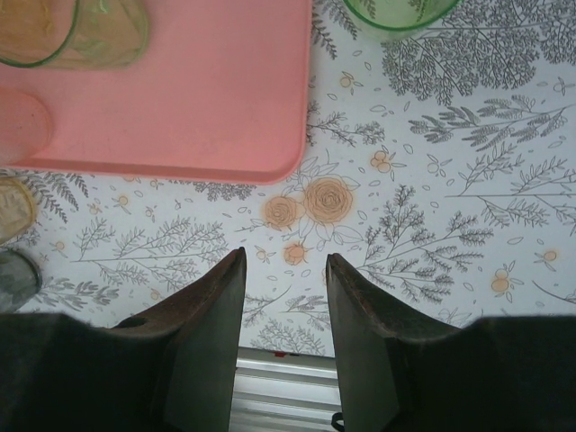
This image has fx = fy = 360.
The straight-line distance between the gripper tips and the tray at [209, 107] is 18 cm.
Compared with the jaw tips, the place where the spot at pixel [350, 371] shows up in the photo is lower.
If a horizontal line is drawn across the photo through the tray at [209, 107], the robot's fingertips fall below it.
